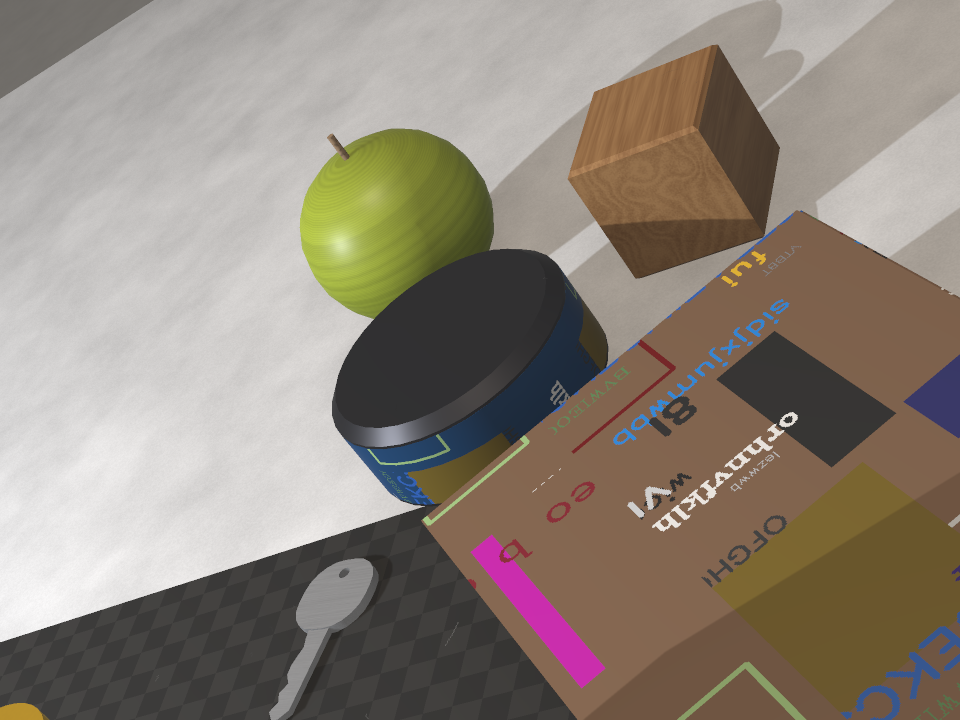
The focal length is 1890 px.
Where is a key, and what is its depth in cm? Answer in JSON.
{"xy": [323, 619], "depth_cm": 56.5}
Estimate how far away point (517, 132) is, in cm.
74.2
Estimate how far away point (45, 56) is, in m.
3.727
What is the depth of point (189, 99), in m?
0.984
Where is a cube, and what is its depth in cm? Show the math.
Pixel: (676, 163)
Opposite edges: (638, 74), (710, 254)
Apparent size = sqrt((710 - 638)^2 + (254 - 74)^2) = 194 px
True size: about 6.4 cm
Depth = focal length * true size / apparent size = 1890 * 6.4 / 194 = 62.4 cm
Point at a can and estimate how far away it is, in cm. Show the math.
Pixel: (464, 370)
Opposite edges: (356, 453), (567, 278)
Apparent size = sqrt((567 - 356)^2 + (453 - 278)^2) = 274 px
True size: about 8.3 cm
Depth = focal length * true size / apparent size = 1890 * 8.3 / 274 = 57.3 cm
